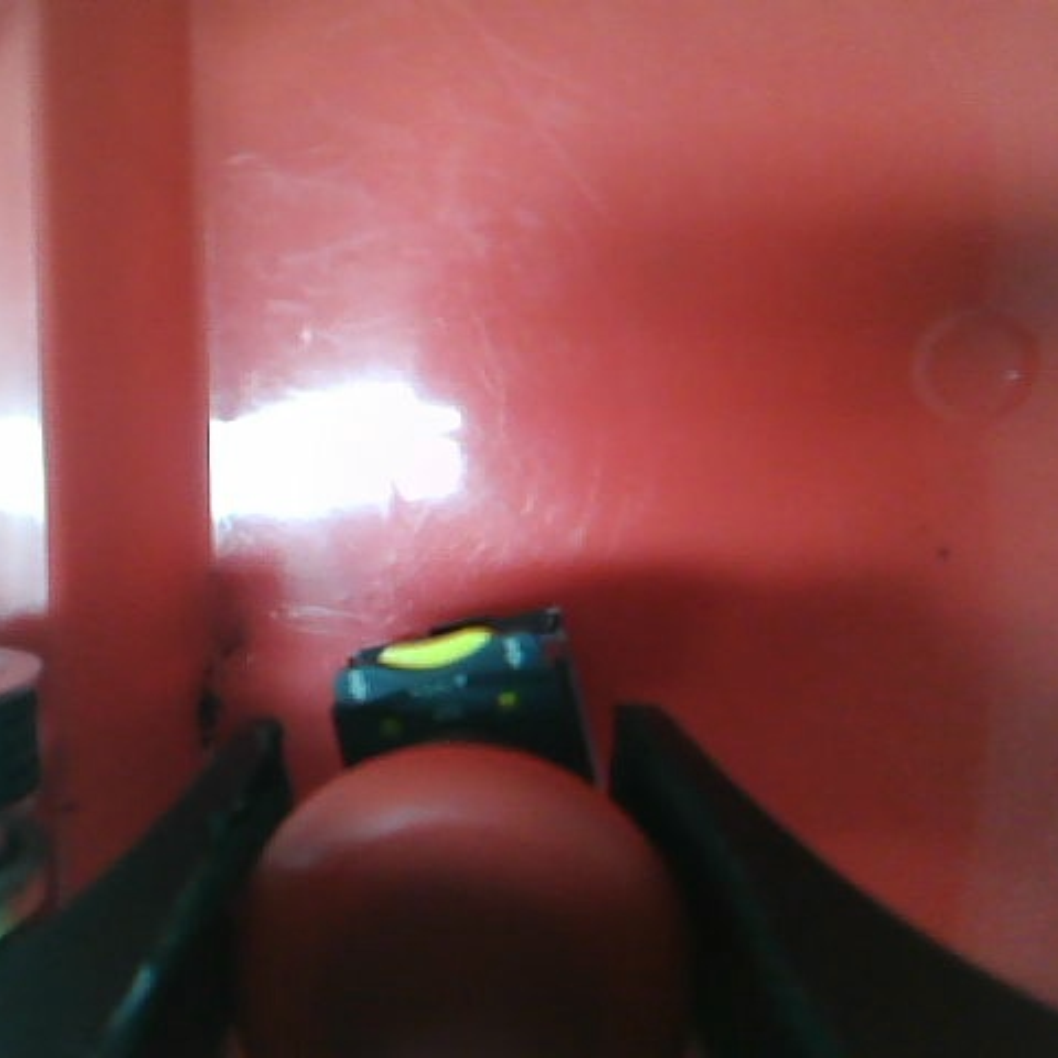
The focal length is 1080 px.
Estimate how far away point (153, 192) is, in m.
0.16
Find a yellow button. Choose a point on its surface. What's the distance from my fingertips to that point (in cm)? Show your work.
Where the fingertips would meet: pixel (469, 801), depth ≈ 11.7 cm
Yellow button: pixel (437, 651), depth ≈ 12.5 cm
Ahead = object depth - fingertip depth = 12.5 - 11.7 = 0.8 cm
Right of the fingertips ≈ -0.3 cm
Down from the fingertips ≈ -1.5 cm
Total distance = √(ahead² + right² + down²) = √(0.8² + (-0.3)² + (-1.5)²) = 1.7 cm
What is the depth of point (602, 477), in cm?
16.4
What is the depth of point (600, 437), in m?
0.16
